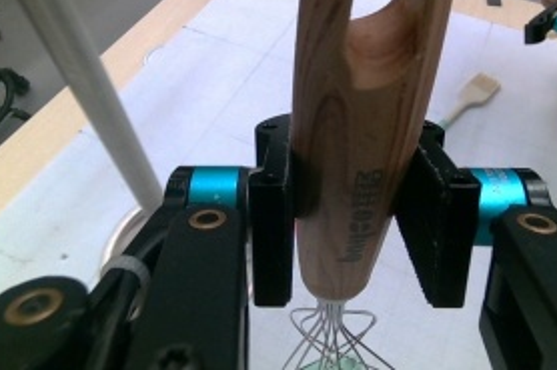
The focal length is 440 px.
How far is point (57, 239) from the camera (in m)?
0.41
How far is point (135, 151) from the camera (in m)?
0.26
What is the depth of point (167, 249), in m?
0.06
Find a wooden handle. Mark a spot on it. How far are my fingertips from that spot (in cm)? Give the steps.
Where the fingertips would meet: at (339, 158), depth ≈ 11.4 cm
Wooden handle: at (365, 65), depth ≈ 7.7 cm
Forward = object depth - fingertip depth = 7.7 - 11.4 = -3.7 cm
Right of the fingertips ≈ 0.2 cm
Down from the fingertips ≈ -1.9 cm
Straight-line distance = sqrt(forward^2 + right^2 + down^2) = sqrt((-3.7)^2 + 0.2^2 + (-1.9)^2) = 4.2 cm
